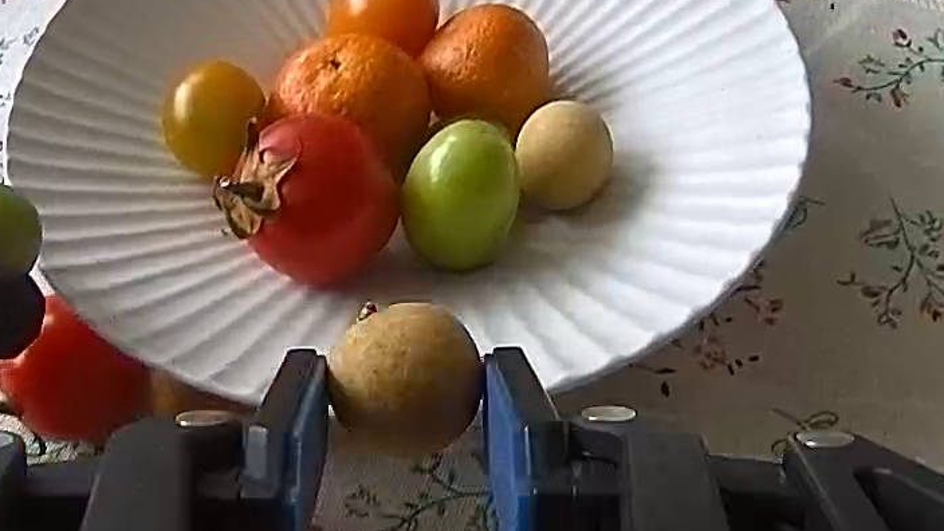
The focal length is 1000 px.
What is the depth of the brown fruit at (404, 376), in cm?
14.3
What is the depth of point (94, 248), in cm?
22.8
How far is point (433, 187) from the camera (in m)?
0.226
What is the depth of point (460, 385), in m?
0.136
